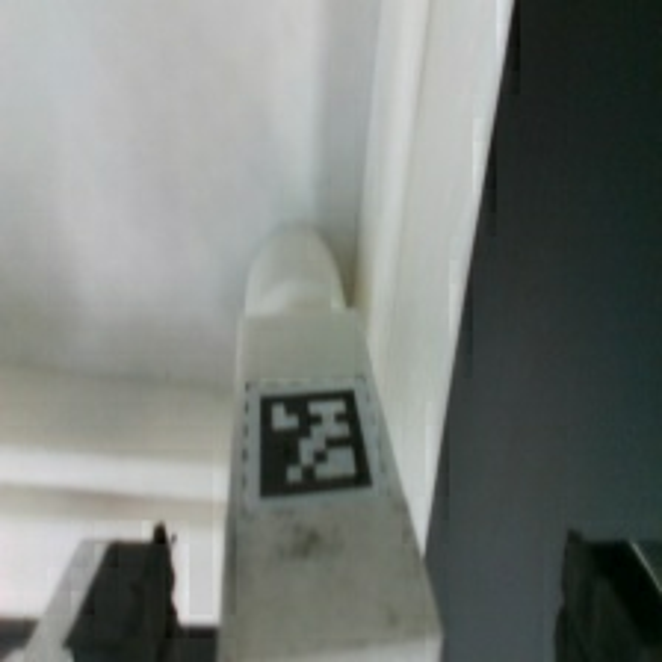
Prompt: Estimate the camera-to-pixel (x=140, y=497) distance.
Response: 0.138 m

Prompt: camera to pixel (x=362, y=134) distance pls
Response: 0.148 m

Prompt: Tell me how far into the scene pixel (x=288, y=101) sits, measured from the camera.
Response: 0.142 m

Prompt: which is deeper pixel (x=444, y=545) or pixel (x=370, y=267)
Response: pixel (x=444, y=545)

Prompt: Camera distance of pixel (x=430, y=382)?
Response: 0.141 m

